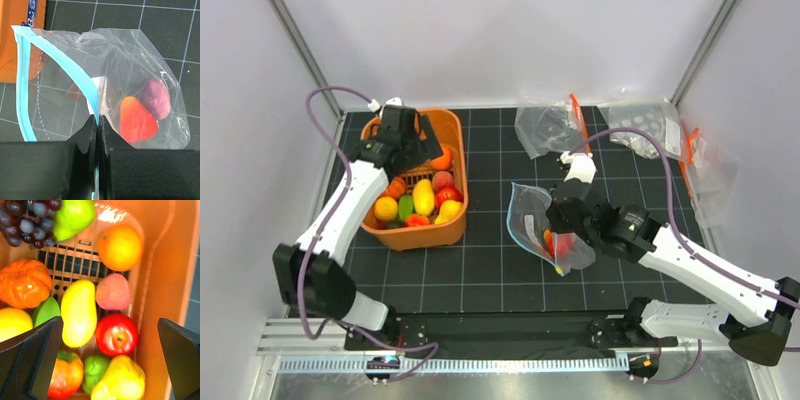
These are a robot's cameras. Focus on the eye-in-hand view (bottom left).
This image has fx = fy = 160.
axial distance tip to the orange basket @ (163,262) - 133 millimeters
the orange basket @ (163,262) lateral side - right
